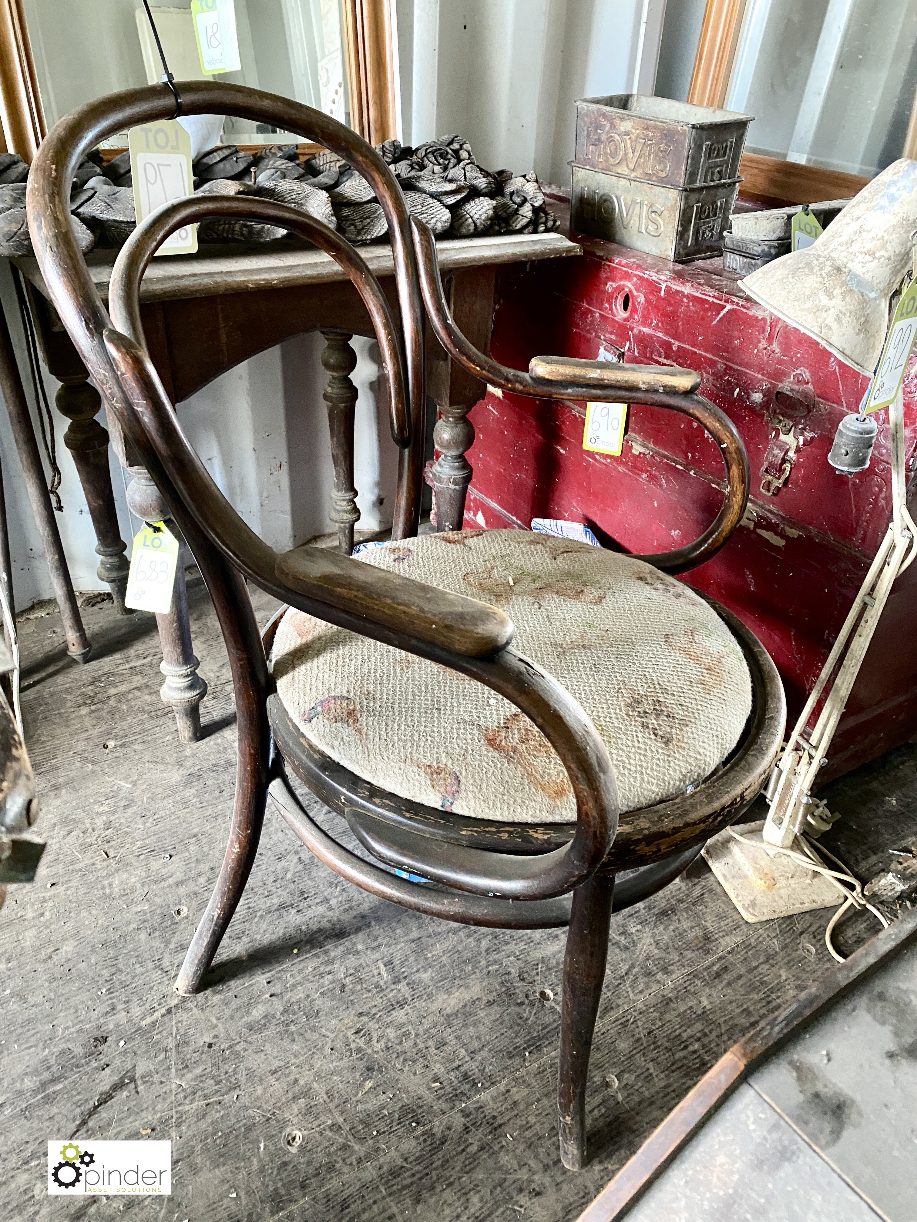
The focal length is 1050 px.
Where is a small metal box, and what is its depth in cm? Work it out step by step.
Location: (659, 139)
Endpoints: (576, 130), (741, 149)
Apparent size = sqrt((741 - 576)^2 + (149 - 130)^2) = 166 px
Actual size ≈ 19.8 cm
Depth = focal length * actual size / apparent size = 1050 * 19.8 / 166 = 125.2 cm
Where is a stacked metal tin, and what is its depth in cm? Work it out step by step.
Location: (656, 174)
Endpoints: (576, 147), (734, 199)
Apparent size = sqrt((734 - 576)^2 + (199 - 147)^2) = 166 px
Actual size ≈ 20.4 cm
Depth = focal length * actual size / apparent size = 1050 * 20.4 / 166 = 129.0 cm
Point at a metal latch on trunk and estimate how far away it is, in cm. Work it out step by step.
Location: (779, 457)
Endpoints: (769, 495), (787, 421)
Apparent size = sqrt((787 - 769)^2 + (495 - 421)^2) = 76 px
Actual size ≈ 8.7 cm
Depth = focal length * actual size / apparent size = 1050 * 8.7 / 76 = 120.2 cm
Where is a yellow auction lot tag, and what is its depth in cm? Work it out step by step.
Location: (163, 176)
Endpoints: (153, 124), (175, 253)
Apparent size = sqrt((175 - 153)^2 + (253 - 124)^2) = 131 px
Actual size ≈ 13.2 cm
Depth = focal length * actual size / apparent size = 1050 * 13.2 / 131 = 105.8 cm
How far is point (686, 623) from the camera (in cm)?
95.0
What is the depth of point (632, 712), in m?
0.859
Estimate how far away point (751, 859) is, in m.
1.238
